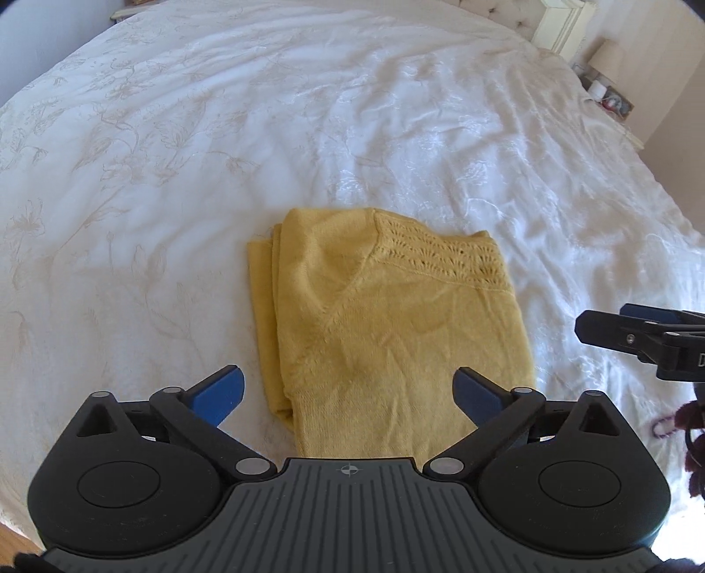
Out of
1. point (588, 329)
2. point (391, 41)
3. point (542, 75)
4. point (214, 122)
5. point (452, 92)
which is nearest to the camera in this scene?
point (588, 329)

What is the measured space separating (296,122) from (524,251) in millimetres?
313

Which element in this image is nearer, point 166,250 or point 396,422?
point 396,422

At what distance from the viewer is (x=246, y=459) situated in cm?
6.3

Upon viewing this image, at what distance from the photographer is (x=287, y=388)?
20.3 cm

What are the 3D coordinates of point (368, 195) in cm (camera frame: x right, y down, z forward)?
(2.0, -10.1, 32.4)

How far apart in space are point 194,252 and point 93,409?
205 millimetres

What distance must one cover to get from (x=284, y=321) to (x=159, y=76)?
0.473 m

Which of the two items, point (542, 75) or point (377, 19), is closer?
point (377, 19)

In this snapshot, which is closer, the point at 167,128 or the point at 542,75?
the point at 167,128

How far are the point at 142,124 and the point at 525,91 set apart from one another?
87.1 centimetres

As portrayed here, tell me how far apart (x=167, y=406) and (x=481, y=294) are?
0.253 meters

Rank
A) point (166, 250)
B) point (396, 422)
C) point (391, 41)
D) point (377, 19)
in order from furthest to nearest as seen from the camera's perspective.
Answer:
point (377, 19) > point (391, 41) > point (166, 250) > point (396, 422)

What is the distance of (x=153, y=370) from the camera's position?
20.0cm

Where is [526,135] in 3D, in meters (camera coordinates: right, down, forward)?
(0.335, -0.298, 0.497)

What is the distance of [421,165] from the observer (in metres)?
0.372

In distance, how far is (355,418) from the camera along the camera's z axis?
21.0 centimetres

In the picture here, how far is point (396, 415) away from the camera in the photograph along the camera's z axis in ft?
0.717

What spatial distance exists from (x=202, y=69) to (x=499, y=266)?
0.514 meters

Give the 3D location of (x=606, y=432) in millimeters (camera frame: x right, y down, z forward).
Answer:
(73, 39, 64)

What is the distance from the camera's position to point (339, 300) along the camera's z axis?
24.1 cm

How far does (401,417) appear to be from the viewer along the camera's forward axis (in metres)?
0.219

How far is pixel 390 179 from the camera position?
0.345 meters
